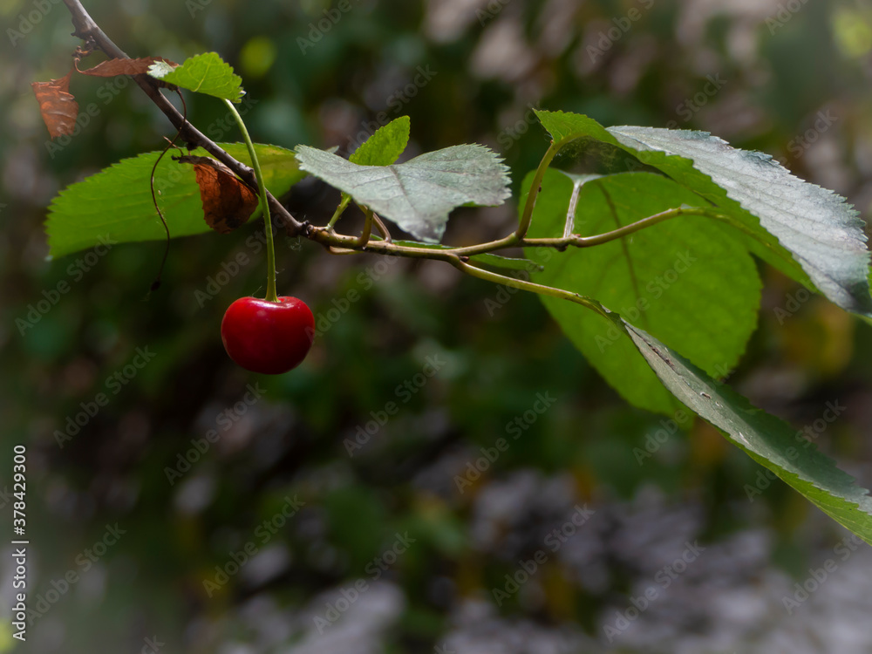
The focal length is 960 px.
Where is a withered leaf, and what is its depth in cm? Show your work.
Location: (124, 66)
Endpoints: (76, 69), (177, 64)
Span in pixels = √((177 - 76)² + (69 - 64)²) = 101 px
True span ≈ 1.8 cm
Distance = focal length × true span / span in pixels = 960 × 1.8 / 101 = 17.1 cm
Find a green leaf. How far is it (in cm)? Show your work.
Location: (134, 206)
Endpoints: (45, 227), (295, 160)
Span in pixels = √((295 - 45)² + (227 - 160)²) = 259 px
True span ≈ 5.6 cm
Distance = focal length × true span / span in pixels = 960 × 5.6 / 259 = 20.8 cm
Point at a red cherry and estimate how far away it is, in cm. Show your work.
Location: (268, 333)
Endpoints: (221, 334), (314, 333)
Span in pixels = √((314 - 221)² + (334 - 333)²) = 93 px
True span ≈ 2.0 cm
Distance = focal length × true span / span in pixels = 960 × 2.0 / 93 = 20.6 cm
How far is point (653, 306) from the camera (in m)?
0.239
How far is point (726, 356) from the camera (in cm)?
23.4
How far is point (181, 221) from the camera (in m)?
0.216
